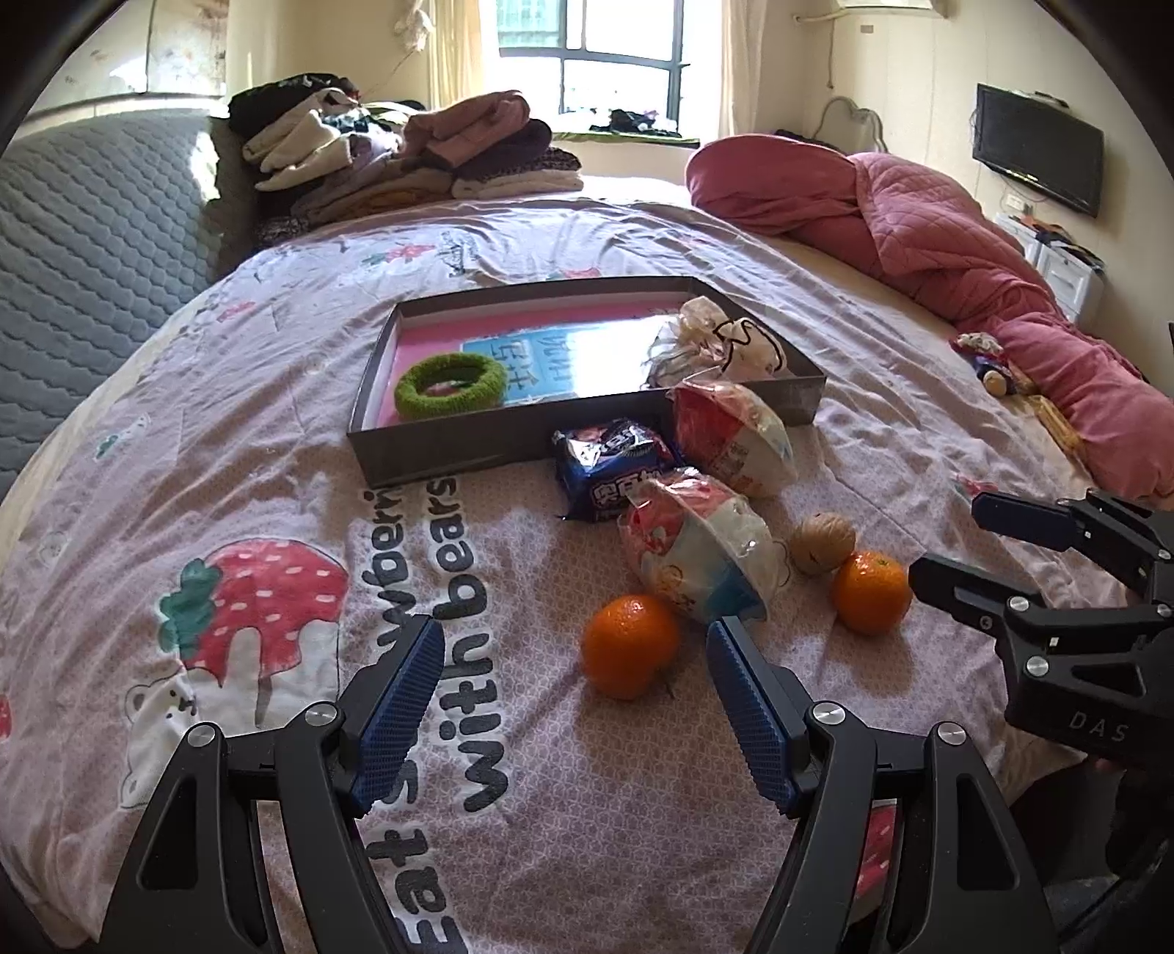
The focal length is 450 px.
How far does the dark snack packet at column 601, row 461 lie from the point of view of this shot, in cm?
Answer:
Roughly 20.2 cm
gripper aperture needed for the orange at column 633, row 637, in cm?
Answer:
Roughly 3.8 cm
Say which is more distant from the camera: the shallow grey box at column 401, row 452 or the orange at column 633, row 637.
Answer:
The shallow grey box
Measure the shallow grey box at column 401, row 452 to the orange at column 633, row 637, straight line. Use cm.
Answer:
Roughly 15.9 cm
